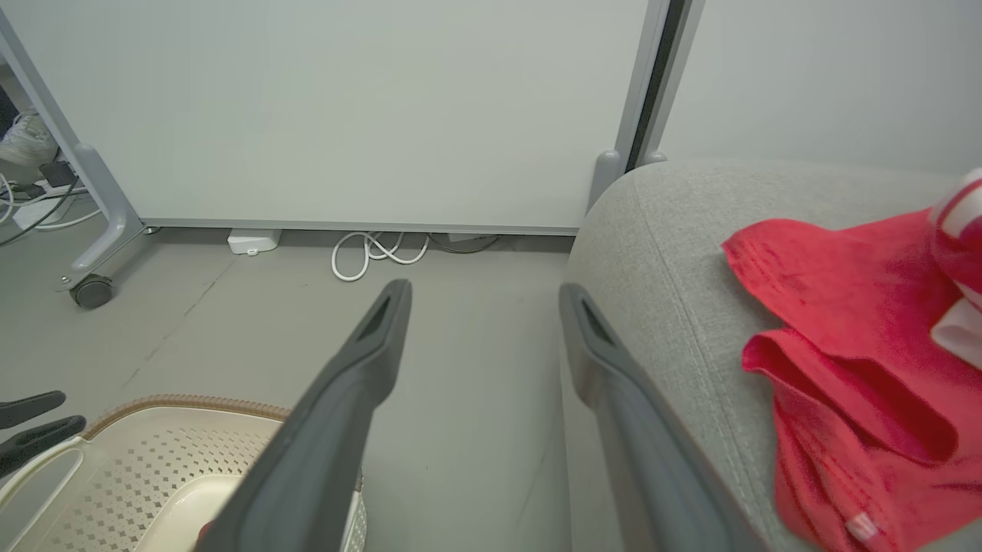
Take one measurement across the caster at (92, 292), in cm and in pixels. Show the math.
Actual size ≈ 6.5 cm
Opposite edges: (78, 304), (109, 279)
Size in the image = √((109 − 78)² + (304 − 279)²) = 40 px
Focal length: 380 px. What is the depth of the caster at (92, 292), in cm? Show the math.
Distance = focal length × actual size ÷ size in the image = 380 × 6.5 ÷ 40 = 61.8 cm
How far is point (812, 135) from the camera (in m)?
0.59
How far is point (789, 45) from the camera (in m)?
0.51
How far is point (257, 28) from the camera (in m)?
0.52
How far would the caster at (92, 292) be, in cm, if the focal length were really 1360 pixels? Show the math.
Distance = focal length × actual size ÷ size in the image = 1360 × 6.5 ÷ 40 = 221.0 cm
